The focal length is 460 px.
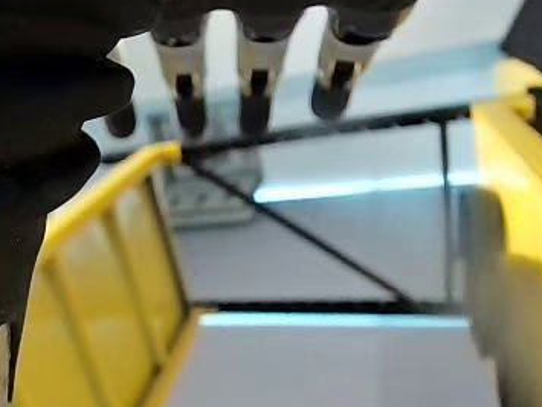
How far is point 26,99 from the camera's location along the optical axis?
4.9cm

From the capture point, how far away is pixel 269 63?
0.16m

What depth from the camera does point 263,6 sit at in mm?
96

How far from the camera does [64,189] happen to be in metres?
0.06

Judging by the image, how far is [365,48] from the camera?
147 millimetres

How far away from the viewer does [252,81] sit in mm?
165

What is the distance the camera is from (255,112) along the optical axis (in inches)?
7.18
